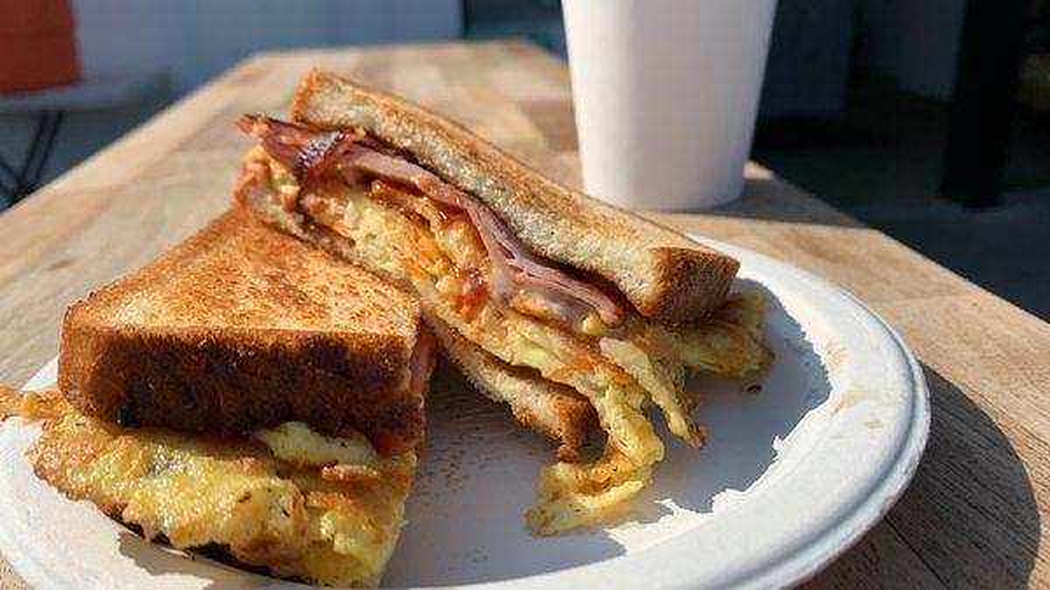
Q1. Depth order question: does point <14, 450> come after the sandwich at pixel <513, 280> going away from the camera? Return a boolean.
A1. False

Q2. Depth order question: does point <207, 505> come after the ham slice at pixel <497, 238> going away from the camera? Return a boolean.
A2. False

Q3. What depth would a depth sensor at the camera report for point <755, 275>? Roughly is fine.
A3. Around 35 centimeters

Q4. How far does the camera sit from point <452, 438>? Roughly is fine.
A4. Around 31 centimeters

